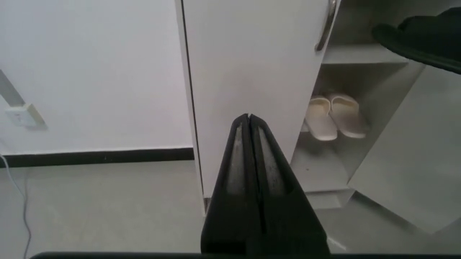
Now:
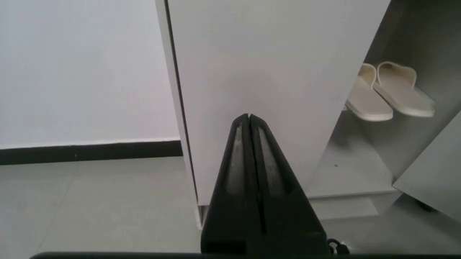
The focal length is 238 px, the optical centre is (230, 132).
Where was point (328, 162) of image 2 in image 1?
[302, 166]
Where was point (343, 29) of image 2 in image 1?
[294, 94]
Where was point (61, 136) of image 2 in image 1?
[97, 143]
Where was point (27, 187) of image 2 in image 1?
[70, 183]
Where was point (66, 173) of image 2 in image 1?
[100, 172]
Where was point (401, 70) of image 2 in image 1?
[348, 102]
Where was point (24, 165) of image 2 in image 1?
[65, 165]
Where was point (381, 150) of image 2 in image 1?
[342, 157]
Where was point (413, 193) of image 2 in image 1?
[362, 191]
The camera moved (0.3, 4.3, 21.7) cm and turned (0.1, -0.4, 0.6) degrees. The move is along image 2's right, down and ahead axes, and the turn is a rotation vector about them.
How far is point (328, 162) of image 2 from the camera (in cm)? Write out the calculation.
Match in image 1: (302, 166)
Lens distortion: small
Without the rotation = (302, 166) rotated by (-0.1, 0.4, -0.6) degrees = (304, 166)
Disparity in x = 304 − 328 = -24 px
Pixels from centre = 304 − 230 = 74 px
Depth = (focal length × move right − pixels from centre × move ahead) / disparity = (238 × 0.3 − 74 × 21.7) / (-24) = (71.4 − 1605.8) / (-24) = -1534.4 / (-24) = 63.9 cm
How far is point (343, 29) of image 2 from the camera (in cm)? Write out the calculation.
Match in image 1: (294, 94)
Lens distortion: small
Without the rotation = (294, 94) rotated by (-0.1, 0.4, -0.6) degrees = (295, 94)
Disparity in y = 94 − 29 = 65 px
Pixels from centre = 94 − 132 = -38 px
Depth = (focal length × move down − pixels from centre × move ahead) / disparity = (238 × 4.3 − (-38) × 21.7) / 65 = (1023.4 − (-824.6)) / 65 = 1848 / 65 = 28.4 cm
